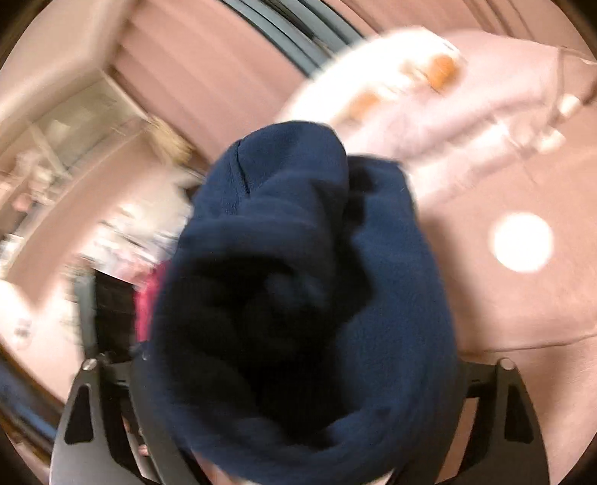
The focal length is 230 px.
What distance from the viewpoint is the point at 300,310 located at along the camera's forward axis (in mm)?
108

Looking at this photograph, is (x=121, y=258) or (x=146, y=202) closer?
(x=121, y=258)

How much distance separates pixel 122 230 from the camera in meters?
1.146

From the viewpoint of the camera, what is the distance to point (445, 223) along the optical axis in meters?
0.217

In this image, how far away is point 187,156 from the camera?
5.100 ft

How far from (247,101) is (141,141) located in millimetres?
989

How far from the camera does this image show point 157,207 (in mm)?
1251

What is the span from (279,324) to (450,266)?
169 mm

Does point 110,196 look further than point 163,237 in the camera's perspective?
Yes

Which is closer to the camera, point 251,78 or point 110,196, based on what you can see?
point 251,78

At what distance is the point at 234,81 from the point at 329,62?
1.806 feet

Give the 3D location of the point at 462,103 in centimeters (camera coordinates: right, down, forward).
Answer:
(25.1, -21.4, 24.4)

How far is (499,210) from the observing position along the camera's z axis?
0.544ft

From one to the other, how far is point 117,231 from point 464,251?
1.619 metres

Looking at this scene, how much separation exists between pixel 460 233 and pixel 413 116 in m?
0.227

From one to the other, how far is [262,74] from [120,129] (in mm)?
1071

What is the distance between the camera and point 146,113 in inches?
50.67

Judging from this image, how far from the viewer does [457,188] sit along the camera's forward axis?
0.229 metres

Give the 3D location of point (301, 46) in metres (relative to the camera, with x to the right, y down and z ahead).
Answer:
(0.013, -0.927, 0.817)

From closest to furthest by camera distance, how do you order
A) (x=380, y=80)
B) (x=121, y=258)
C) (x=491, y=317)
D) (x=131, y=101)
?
1. (x=491, y=317)
2. (x=380, y=80)
3. (x=121, y=258)
4. (x=131, y=101)

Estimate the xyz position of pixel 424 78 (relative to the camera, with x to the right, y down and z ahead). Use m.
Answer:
(0.272, -0.357, 0.358)

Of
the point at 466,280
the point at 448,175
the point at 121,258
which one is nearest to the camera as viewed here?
the point at 466,280

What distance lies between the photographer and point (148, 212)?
4.021 ft
